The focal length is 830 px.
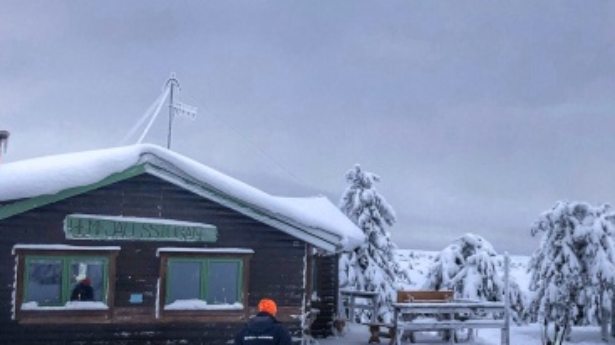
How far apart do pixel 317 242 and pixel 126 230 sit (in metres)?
4.36

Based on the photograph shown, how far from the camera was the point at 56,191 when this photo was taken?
18241 millimetres

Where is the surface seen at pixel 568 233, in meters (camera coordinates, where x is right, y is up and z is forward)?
(10.54, -2.49, 32.56)

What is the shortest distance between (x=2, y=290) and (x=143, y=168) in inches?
149

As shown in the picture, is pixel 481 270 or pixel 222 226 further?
pixel 481 270

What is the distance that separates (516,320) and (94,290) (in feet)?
75.6

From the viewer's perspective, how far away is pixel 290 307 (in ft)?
65.2

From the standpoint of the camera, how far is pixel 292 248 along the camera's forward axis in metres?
20.0

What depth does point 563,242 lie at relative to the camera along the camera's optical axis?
1285 inches

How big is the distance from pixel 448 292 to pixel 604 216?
10581 mm

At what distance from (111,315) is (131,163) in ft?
11.0

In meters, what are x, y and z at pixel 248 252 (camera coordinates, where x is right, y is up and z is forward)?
(-1.33, -1.84, 19.59)

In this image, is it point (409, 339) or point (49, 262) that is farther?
point (409, 339)

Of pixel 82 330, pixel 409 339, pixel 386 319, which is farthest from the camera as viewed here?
pixel 386 319

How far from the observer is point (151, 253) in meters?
19.1

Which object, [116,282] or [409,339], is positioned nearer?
[116,282]

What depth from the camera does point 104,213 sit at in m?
18.8

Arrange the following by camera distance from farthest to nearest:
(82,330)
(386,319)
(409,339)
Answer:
1. (386,319)
2. (409,339)
3. (82,330)

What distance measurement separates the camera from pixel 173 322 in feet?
62.7

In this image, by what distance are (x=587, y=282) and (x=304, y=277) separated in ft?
54.8

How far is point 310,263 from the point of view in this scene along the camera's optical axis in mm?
21717

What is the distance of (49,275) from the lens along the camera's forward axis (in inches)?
737

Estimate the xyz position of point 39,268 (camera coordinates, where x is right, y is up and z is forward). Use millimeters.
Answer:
(-5690, -2056, 18664)
